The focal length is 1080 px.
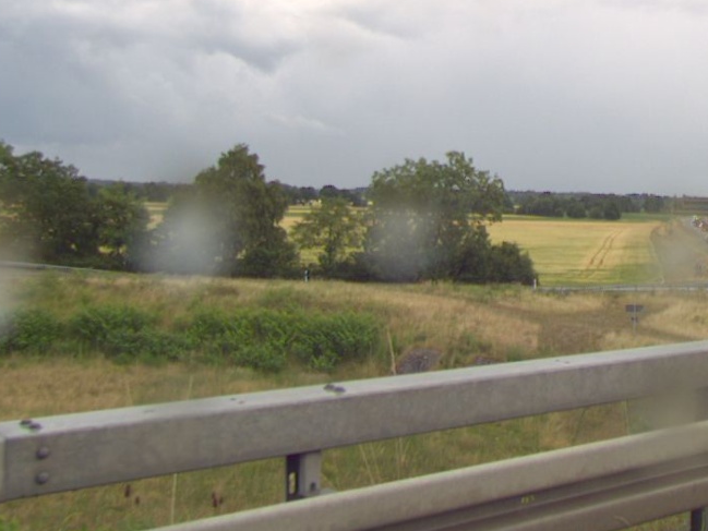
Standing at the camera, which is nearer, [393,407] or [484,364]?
[393,407]

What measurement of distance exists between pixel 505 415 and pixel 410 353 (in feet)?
44.3

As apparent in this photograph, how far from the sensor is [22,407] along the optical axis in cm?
6395

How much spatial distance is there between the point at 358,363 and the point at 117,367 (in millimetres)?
16604

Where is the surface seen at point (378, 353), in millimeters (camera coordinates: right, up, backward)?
(1834, -5909, -76241)

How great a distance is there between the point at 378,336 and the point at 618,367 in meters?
18.8

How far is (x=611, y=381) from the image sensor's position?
65904 mm

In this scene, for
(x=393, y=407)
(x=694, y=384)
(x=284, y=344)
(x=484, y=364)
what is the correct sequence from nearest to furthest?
1. (x=694, y=384)
2. (x=393, y=407)
3. (x=484, y=364)
4. (x=284, y=344)

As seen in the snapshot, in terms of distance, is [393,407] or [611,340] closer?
[393,407]

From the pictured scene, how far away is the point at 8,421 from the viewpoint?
59801 millimetres

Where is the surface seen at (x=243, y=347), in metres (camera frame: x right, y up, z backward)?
(-7.73, -5.64, -79.22)

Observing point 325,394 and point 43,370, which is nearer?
point 325,394

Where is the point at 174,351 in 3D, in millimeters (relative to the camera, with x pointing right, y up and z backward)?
(-12756, -5948, -79891)

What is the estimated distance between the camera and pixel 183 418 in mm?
61758

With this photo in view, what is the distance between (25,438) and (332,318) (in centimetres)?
2865

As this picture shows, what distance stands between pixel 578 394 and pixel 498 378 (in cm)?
689

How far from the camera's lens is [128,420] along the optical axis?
2365 inches

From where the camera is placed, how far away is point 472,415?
64105 mm

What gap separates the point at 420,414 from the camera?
208 ft

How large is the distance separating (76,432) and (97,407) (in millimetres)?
6544

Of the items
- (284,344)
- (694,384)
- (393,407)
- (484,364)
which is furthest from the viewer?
(284,344)

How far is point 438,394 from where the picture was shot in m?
70.2

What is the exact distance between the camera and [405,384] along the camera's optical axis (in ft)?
233
